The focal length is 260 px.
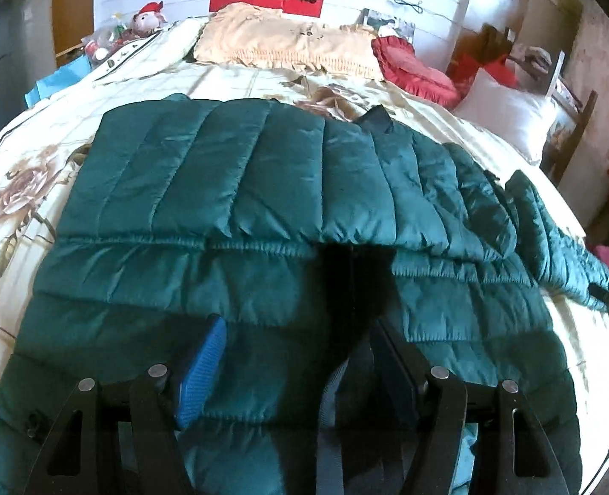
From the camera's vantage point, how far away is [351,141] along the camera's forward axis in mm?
196

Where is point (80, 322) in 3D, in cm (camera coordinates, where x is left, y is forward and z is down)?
(12.5, 10.2, 4.0)

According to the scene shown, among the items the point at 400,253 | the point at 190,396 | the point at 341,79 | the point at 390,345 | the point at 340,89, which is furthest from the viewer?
the point at 341,79

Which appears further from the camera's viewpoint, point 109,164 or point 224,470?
point 109,164

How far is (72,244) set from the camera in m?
0.127

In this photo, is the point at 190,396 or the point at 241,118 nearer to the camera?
the point at 190,396

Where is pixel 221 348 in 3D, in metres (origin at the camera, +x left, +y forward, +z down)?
(0.036, 0.104, 0.044)

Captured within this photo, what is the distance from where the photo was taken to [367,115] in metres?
0.281

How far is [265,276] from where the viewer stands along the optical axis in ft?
0.461

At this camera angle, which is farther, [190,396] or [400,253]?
[400,253]

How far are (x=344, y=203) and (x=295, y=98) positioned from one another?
331 mm

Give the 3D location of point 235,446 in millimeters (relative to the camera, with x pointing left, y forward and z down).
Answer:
(28, 83, 82)

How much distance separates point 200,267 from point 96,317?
0.225 ft

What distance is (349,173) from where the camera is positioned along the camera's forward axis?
16.9cm

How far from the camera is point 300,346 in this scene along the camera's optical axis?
11.7cm

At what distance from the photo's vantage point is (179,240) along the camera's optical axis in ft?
0.470

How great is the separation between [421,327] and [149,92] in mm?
559

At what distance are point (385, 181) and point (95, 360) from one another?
21.0 centimetres

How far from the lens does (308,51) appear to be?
27.34 inches

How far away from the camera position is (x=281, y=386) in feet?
0.338

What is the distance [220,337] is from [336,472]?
0.258 feet

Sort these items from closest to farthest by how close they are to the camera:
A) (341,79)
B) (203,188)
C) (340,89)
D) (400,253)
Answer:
(203,188)
(400,253)
(340,89)
(341,79)
